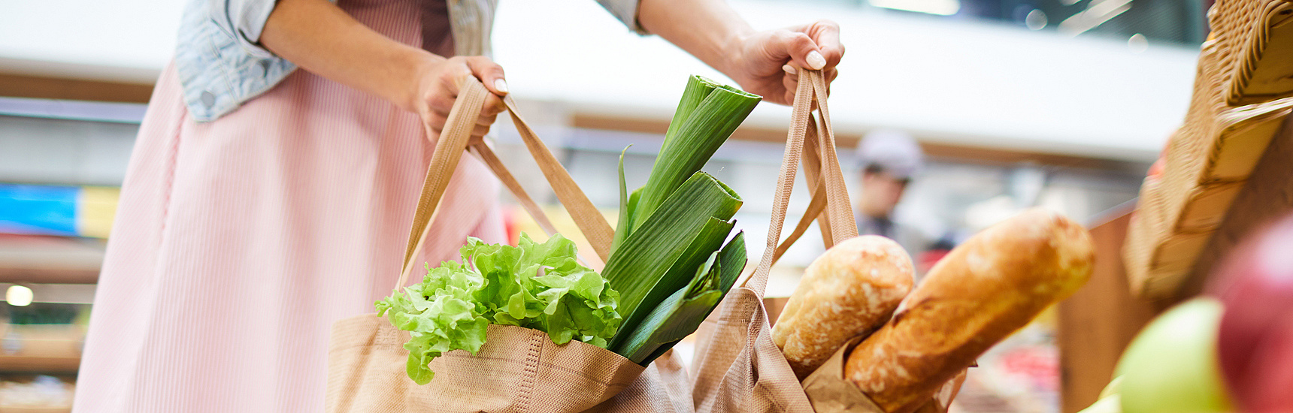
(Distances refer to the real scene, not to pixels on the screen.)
Measure the straight-line distance from point 28,135 to point 102,27. Round it. Tell me briefly.
Answer: About 69 centimeters, straight-line.
What is the true 3D distance from the leek @ 678,229 to the crusty bread loaf @ 842,299? Round it. Tell me briefly.
Answer: Close to 19 centimeters.
Estimate depth: the green lettuce. Round it. Tell me briefly.
Answer: About 75 centimeters.
Estimate how far from the lens the leek @ 678,229 is. Round it. Tell me briefly.
Answer: The leek @ 678,229 sits about 78 centimeters away.
Depth estimate for the blurred background person, please. Round it. Tell me briefly.
Answer: 328 centimeters, roughly.
Estimate depth: the crusty bread loaf @ 842,299. Round it. Tell me briefly.
Answer: Roughly 64 centimeters from the viewpoint.
Depth of point 478,86 from the viewer? Round it. Tell me briefly.
Answer: It's about 91 centimeters away.
